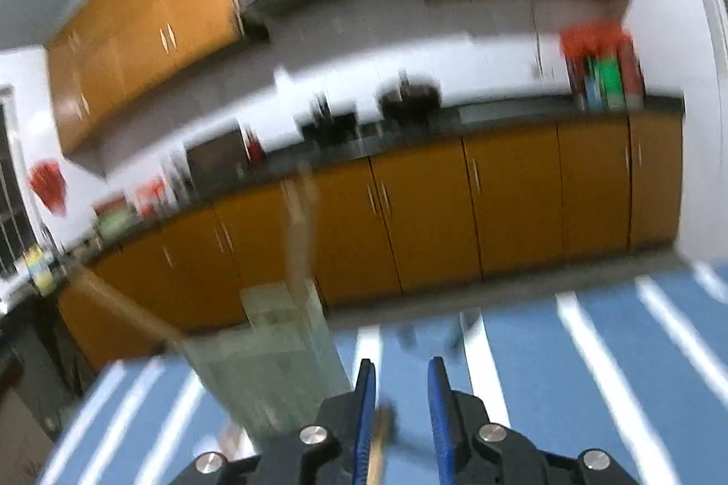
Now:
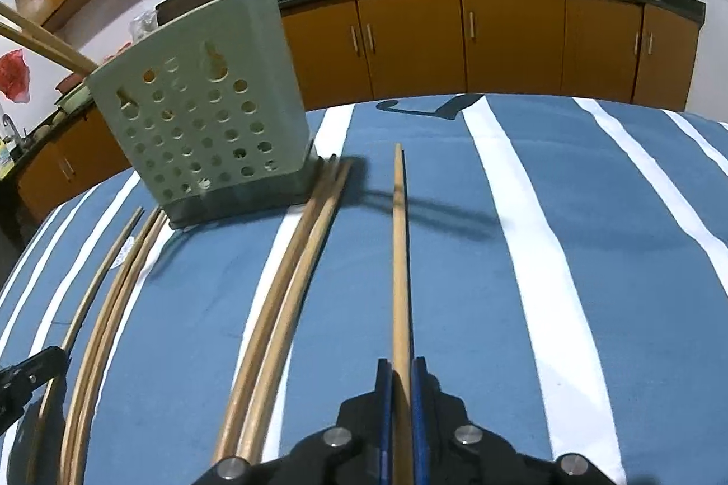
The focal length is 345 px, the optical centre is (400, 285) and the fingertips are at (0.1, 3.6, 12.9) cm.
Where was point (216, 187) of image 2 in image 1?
[284, 423]
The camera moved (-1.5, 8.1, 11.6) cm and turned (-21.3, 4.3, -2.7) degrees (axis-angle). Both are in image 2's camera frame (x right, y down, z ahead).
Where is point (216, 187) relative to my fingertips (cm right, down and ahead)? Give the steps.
Match in image 1: (284, 423)
Lens distortion: too large to triangulate
Depth by eye ≈ 20.4 cm
Right of the camera ≈ -12.6 cm
Down from the camera ≈ -6.7 cm
From the fingertips = (right, down, depth) - fingertips = (-12.6, -6.7, 20.4) - (0.1, 3.6, 12.9) = (-12.7, -10.3, 7.5) cm
Between the fingers? no
